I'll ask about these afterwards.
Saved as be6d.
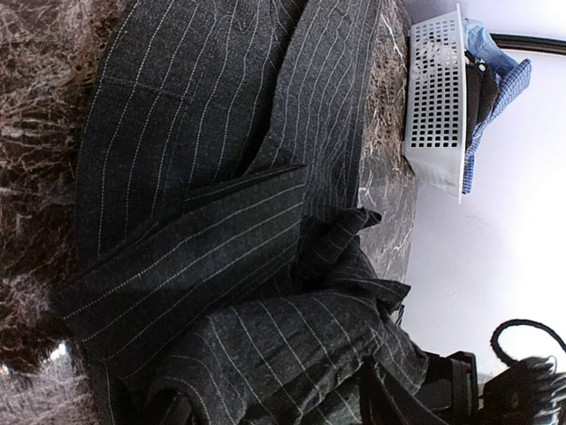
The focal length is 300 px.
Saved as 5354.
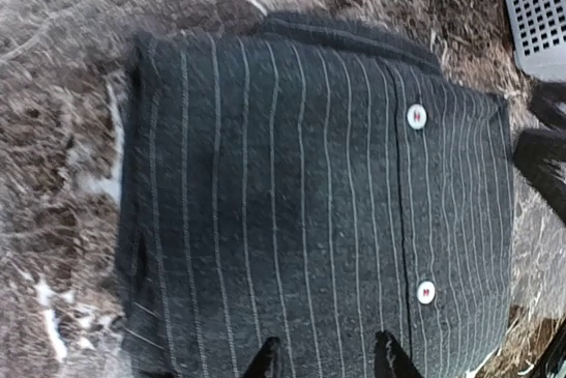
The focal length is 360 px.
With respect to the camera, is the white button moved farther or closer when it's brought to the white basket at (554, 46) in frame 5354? farther
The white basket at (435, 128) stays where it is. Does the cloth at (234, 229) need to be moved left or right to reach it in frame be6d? right
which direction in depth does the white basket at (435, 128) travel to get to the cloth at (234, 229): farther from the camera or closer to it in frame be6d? closer
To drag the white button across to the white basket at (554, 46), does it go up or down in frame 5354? up
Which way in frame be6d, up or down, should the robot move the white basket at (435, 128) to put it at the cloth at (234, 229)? down
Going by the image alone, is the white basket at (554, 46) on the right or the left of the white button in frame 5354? right
